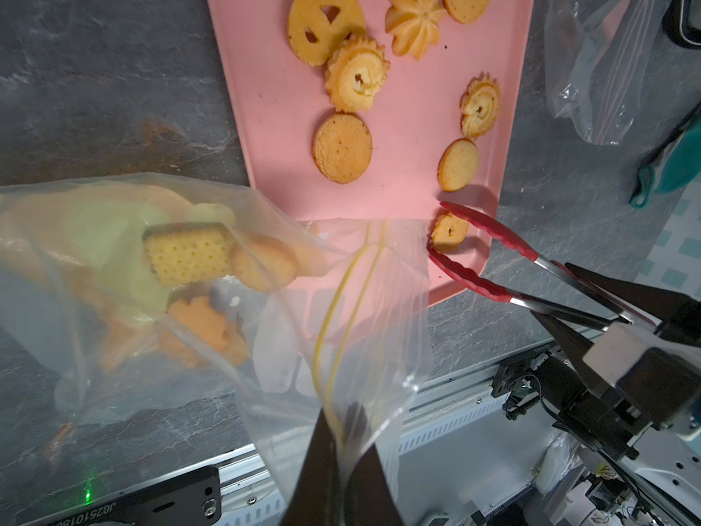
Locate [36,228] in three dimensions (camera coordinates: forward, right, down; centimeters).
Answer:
(14.0, -15.7, -1.6)

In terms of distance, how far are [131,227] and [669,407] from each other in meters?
0.30

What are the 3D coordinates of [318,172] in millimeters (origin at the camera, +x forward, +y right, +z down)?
(196, -22, -58)

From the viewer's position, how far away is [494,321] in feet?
1.32

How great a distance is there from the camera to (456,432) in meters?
0.49

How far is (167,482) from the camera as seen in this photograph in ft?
0.83

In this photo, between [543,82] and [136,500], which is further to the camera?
[543,82]

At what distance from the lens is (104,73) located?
130 millimetres

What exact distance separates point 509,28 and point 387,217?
15.8 cm

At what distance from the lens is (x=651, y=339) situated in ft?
0.57

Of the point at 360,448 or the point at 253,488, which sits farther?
the point at 253,488

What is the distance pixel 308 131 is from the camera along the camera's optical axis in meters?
0.18

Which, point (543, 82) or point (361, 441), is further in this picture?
point (543, 82)

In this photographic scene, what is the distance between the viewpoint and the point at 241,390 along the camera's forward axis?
232 millimetres

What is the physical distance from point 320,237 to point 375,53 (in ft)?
0.37

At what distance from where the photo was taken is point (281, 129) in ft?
0.57

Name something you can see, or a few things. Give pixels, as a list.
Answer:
- resealable bag (52, 273)

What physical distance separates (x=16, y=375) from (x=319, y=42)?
0.815ft
